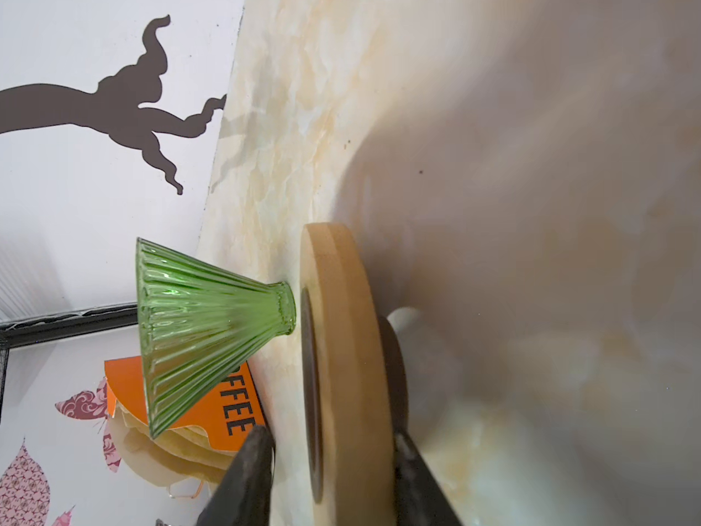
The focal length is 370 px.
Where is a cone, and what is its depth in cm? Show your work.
Pixel: (208, 313)
Endpoints: (139, 338), (289, 334)
Span in pixels = √((289 − 139)² + (338 − 334)²) = 150 px
Actual span ≈ 8.3 cm
Distance from the camera = focal length × actual span ÷ span in pixels = 370 × 8.3 ÷ 150 = 20.5 cm
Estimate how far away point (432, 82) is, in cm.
10.6
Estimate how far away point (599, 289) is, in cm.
7.1
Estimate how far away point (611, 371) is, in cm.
7.1
